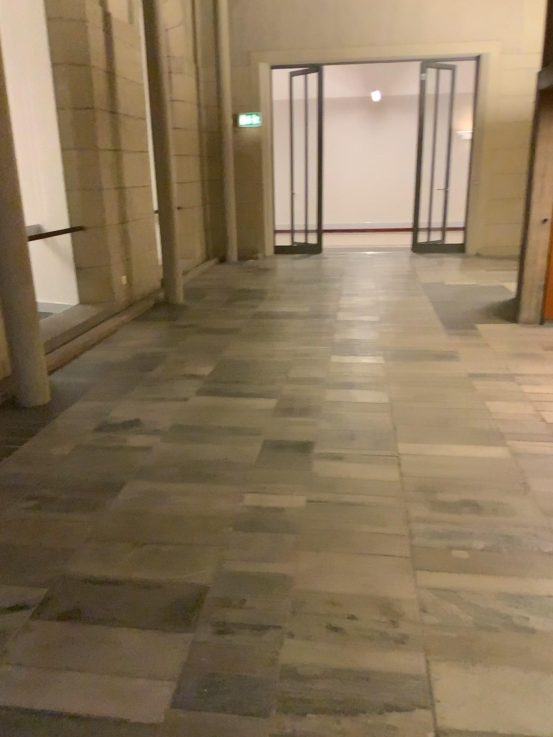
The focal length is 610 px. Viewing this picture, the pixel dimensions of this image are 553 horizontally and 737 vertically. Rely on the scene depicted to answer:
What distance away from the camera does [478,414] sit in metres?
3.85

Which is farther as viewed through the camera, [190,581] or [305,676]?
[190,581]

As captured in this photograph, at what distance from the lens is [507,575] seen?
7.62 ft

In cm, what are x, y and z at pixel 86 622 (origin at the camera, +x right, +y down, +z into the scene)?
(-64, 89, 209)

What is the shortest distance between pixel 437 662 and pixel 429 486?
1151 millimetres

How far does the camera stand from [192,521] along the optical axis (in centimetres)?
271

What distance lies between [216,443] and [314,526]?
39.0 inches

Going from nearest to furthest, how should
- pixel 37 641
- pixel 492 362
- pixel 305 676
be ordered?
pixel 305 676 → pixel 37 641 → pixel 492 362

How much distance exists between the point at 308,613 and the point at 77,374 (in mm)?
3108

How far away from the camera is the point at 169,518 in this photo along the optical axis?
273 cm

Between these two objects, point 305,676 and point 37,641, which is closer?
point 305,676

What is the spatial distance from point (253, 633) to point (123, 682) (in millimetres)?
433

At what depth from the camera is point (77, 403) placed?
4094mm

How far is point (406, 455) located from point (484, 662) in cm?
147

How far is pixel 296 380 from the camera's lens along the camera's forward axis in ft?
14.7

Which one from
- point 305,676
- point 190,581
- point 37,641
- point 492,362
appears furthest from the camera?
point 492,362

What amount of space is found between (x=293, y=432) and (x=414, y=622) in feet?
5.39

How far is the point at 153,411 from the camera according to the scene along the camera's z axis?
3.93 m

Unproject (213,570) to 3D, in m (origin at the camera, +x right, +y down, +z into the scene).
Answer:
(-0.24, 0.81, 2.37)

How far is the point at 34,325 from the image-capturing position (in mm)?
4105

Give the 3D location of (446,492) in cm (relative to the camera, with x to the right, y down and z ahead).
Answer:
(82, 63, 293)

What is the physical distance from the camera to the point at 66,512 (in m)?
2.77
